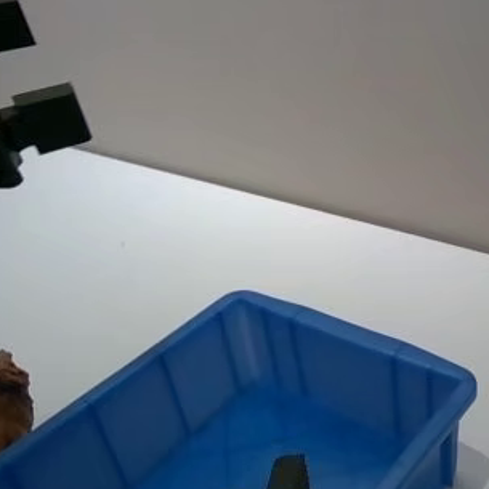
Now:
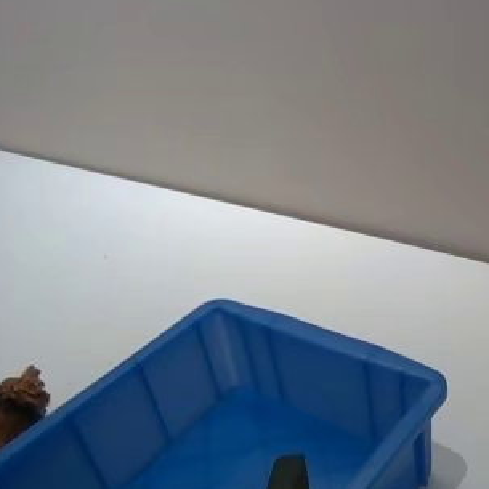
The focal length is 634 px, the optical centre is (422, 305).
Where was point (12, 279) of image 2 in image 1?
[30, 265]
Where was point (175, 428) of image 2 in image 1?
[195, 421]
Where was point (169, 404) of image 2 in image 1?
[189, 397]
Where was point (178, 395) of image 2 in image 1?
[199, 387]
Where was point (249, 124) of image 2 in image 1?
[271, 113]
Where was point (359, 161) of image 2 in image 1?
[383, 153]
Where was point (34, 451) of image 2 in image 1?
[54, 441]
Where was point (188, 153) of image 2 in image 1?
[208, 141]
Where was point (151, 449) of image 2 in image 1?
[171, 442]
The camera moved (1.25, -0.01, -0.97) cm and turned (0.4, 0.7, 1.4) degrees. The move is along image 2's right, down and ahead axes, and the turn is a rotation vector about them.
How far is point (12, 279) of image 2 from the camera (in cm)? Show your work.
In image 1: (30, 265)
Lens distortion: too large to triangulate
Depth ≈ 58.0 cm
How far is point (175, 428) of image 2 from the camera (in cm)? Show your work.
In image 1: (195, 421)
Lens distortion: small
Corrected for the turn = (195, 421) rotated by (-0.4, -0.7, -1.4) degrees = (189, 432)
Parallax in x = 189 - 175 = 14 px
Pixels from centre = 189 - 422 = -233 px
Depth = (focal length · move right - pixels from centre · move ahead) / parallax = (634 · 1.25 - (-233) · (-0.97)) / 14 = (792.5 - 226.01) / 14 = 566.49 / 14 = 40.5 cm
